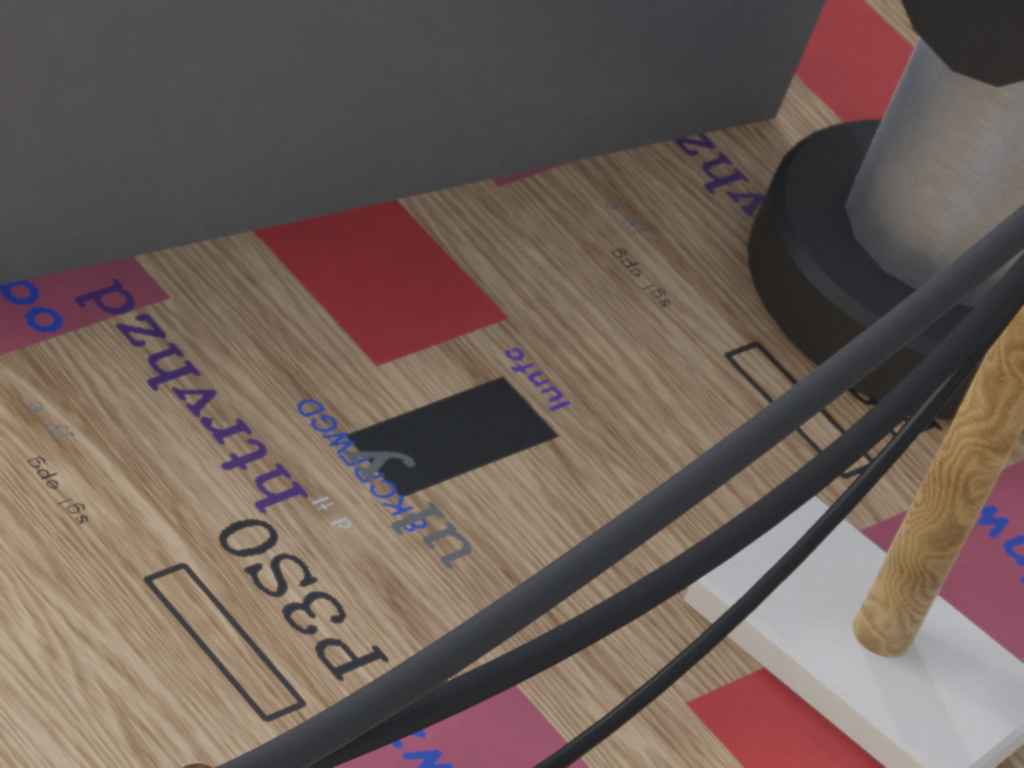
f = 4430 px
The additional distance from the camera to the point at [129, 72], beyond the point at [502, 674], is 0.28 m.
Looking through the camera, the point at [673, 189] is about 1.64 m away.
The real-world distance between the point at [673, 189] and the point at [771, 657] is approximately 0.24 m.
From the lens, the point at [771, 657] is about 1.47 m away.
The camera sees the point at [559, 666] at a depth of 1.45 m.
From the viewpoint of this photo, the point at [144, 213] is 1.51 m away.
